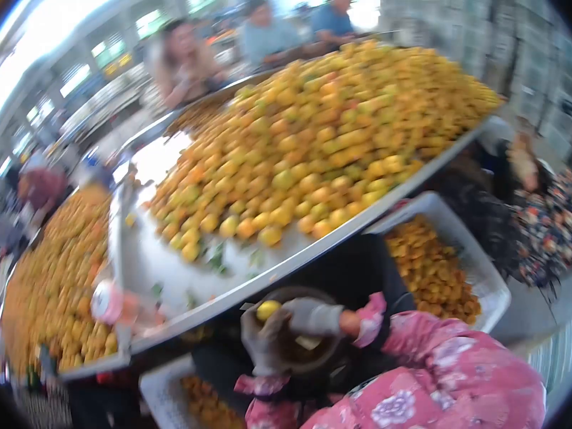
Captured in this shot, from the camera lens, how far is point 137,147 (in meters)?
0.924

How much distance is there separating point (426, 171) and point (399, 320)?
0.382 m

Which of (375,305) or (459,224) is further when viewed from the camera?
(459,224)

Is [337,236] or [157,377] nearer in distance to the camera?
[337,236]

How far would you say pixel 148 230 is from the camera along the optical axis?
56.2 centimetres

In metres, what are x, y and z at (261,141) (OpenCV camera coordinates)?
(-0.069, -0.204, 0.586)

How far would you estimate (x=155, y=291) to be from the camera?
0.466m

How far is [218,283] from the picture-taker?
472 millimetres

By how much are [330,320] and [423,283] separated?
0.478 metres

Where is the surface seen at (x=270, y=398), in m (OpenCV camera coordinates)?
(-0.029, 0.326, 0.284)

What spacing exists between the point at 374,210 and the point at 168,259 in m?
0.523

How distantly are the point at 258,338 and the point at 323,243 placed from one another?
8.80 inches

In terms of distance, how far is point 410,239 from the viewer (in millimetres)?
670

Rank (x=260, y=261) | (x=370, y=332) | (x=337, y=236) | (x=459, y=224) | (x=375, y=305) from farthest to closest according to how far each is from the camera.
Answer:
(x=459, y=224), (x=260, y=261), (x=337, y=236), (x=375, y=305), (x=370, y=332)

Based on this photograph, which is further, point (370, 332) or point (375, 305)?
point (375, 305)

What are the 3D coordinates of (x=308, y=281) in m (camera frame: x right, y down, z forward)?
(0.078, 0.235, 0.736)

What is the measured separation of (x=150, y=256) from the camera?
1.730 ft

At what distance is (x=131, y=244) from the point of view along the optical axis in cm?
56.6

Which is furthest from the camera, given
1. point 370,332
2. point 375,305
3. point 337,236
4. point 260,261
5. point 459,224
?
point 459,224

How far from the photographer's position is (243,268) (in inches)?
19.06

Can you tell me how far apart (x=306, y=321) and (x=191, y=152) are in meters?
0.597

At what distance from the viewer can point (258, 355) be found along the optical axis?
321mm

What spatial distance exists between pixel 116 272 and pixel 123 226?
0.169 metres
